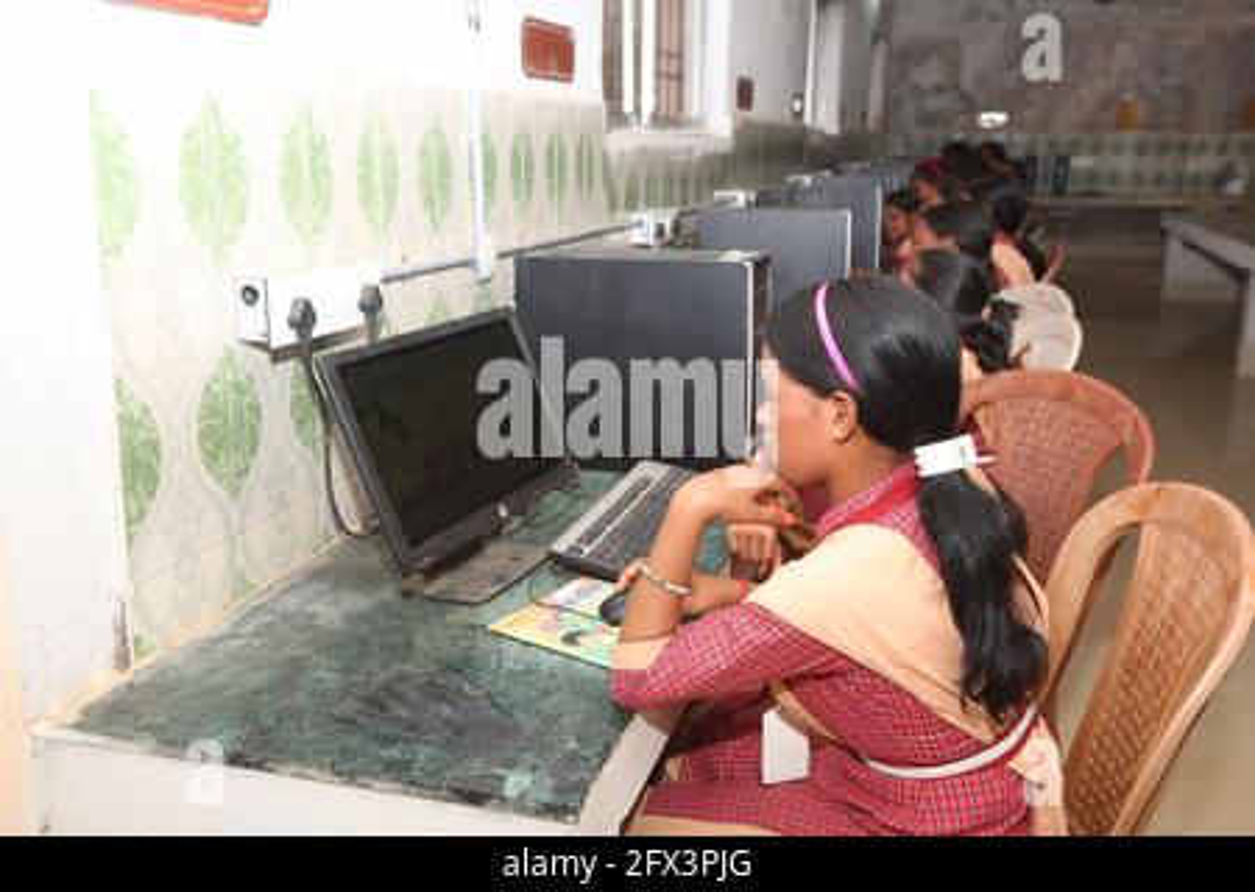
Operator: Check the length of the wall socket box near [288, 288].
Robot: Somewhere around 0.6 feet.
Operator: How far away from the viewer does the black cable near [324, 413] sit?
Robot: Approximately 8.0 feet.
